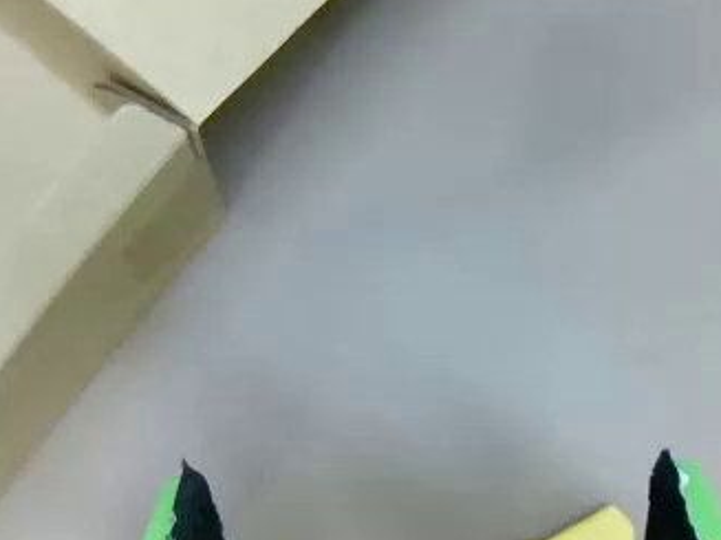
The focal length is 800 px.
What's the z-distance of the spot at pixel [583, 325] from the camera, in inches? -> 10.2
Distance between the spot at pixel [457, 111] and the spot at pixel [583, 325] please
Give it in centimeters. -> 8.4
